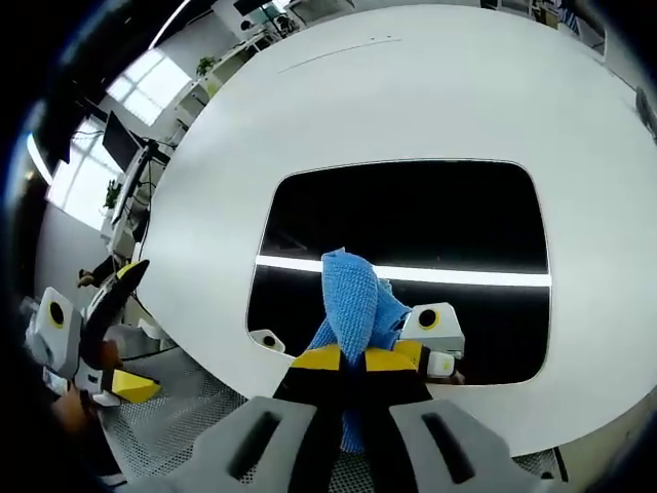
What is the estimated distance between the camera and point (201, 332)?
0.649ft

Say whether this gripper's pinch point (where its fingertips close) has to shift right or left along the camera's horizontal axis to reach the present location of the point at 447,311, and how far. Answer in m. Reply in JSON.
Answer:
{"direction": "right", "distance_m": 0.051}

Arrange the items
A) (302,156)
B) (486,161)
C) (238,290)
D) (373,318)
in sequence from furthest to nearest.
(302,156), (238,290), (486,161), (373,318)

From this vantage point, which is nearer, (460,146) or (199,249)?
(460,146)

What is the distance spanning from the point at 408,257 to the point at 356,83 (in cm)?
24.8

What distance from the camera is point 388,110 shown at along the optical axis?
19.0cm

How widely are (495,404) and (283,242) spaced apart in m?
0.206

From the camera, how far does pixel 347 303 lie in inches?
3.69

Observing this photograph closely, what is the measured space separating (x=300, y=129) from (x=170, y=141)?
15.144 ft

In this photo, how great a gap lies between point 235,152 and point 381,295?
308 mm

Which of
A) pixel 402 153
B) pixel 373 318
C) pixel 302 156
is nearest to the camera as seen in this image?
pixel 373 318

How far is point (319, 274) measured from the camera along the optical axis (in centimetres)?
15.8

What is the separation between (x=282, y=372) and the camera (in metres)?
0.148

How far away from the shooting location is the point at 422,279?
0.128 m

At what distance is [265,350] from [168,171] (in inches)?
26.31

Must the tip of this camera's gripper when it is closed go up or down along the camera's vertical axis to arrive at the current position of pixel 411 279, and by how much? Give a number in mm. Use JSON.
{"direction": "up", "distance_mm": 36}

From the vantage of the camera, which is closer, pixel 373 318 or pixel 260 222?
pixel 373 318

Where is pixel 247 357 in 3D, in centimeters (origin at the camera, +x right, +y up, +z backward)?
(-8.3, -9.7, -16.4)

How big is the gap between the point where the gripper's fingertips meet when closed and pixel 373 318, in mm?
40

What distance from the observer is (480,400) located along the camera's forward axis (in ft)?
0.299

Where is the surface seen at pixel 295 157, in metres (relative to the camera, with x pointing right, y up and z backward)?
(-0.049, 0.100, -0.216)

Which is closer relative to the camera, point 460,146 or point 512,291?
point 512,291

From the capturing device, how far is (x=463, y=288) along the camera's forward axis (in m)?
0.116

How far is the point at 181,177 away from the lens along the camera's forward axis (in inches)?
15.06

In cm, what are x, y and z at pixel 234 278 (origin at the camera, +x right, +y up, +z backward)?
(-10.6, -2.9, -19.7)

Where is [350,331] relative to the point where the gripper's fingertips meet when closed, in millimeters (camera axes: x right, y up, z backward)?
(-7, 20, 38)
